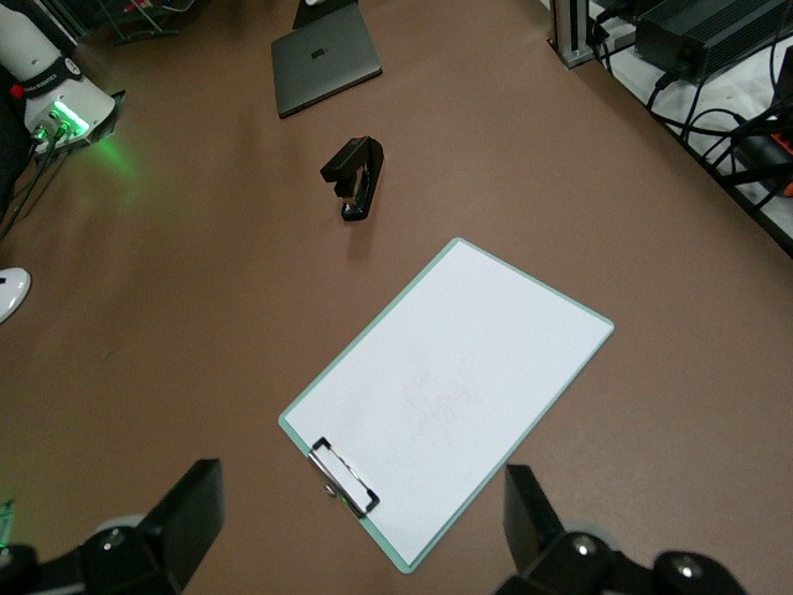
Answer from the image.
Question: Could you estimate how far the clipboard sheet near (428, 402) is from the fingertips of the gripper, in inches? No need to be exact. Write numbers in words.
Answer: Thirteen inches.

